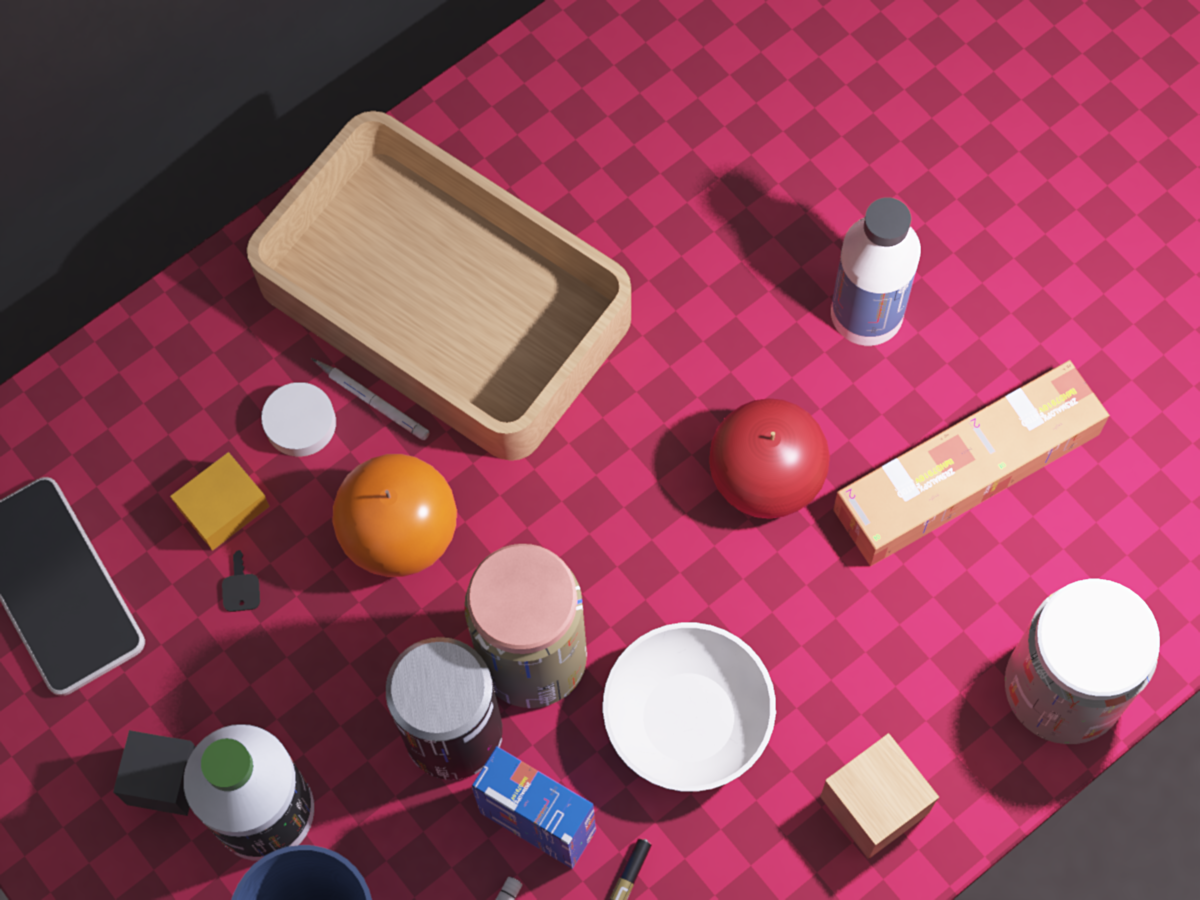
Input: Tell me the distance between the camera and the box seen at (534, 807). I need it in m. A rough figure will do.
Output: Approx. 1.4 m
Input: How far is point (415, 348) away from point (297, 260) in m? A rough figure will do.
Output: Approx. 0.1 m
Input: Point (415, 348): more than 0.8 m from the lens or not? (yes/no)
Output: Yes
Input: What is the distance between the camera and the bowl seen at (689, 707) in m? A rough figure will do.
Output: Approx. 1.5 m
Input: The block seen at (878, 796) is how far from the camera in m? A rough figure will do.
Output: Approx. 1.4 m
Input: Where along the depth axis is the key seen at (240, 588), counting from the camera in m? A rough figure will do.
Output: Approx. 1.6 m
